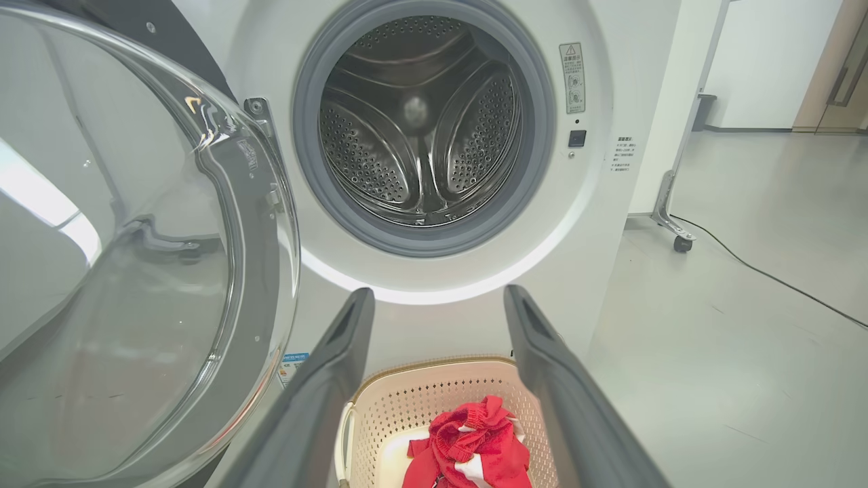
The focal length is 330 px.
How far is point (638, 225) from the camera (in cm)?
120.2
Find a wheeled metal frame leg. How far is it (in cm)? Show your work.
Pixel: (685, 238)
Endpoints: (660, 186), (681, 251)
Span in the image = √((681 − 660)² + (251 − 186)²) = 68 px
Physical span ≈ 22.4 cm
Depth = focal length × physical span / span in the image = 330 × 22.4 / 68 = 108.7 cm
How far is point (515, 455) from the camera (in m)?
0.41
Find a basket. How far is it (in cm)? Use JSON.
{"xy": [408, 394], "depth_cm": 50.4}
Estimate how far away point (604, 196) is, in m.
0.45
